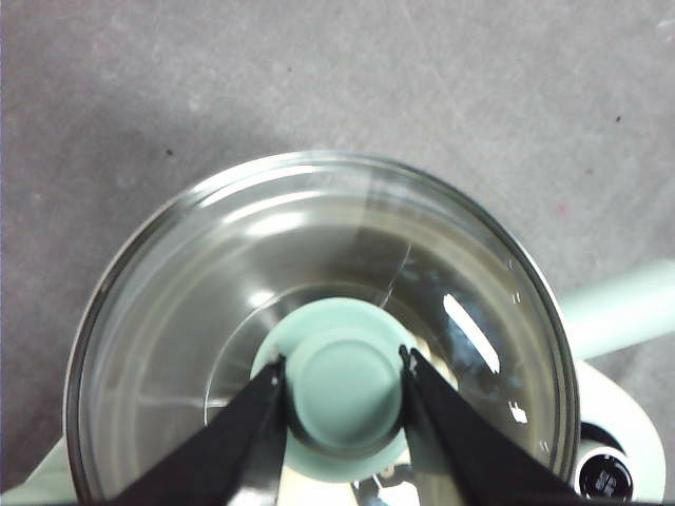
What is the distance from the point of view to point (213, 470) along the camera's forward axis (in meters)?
0.07

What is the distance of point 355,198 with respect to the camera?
176 millimetres

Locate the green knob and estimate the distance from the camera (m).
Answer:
(343, 385), 0.107 m

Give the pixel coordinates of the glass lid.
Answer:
[317,317]

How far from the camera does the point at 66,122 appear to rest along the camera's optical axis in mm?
319

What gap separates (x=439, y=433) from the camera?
0.09 m

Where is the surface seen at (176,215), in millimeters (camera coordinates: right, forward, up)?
(-56, 159, 13)

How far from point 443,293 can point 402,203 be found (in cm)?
3.6

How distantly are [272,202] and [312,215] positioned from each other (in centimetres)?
1.5

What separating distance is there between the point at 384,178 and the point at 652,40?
1.102 ft

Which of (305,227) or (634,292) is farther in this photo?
(634,292)

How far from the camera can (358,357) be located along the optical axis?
0.11 metres

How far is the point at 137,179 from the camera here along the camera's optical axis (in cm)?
31.3

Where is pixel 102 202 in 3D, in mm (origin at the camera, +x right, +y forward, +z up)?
(-155, 308, 32)

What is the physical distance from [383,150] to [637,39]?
0.23m

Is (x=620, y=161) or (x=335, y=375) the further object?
(x=620, y=161)

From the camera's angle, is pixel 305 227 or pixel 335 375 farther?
pixel 305 227

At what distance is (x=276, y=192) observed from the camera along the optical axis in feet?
0.56

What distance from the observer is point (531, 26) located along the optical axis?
1.211 feet
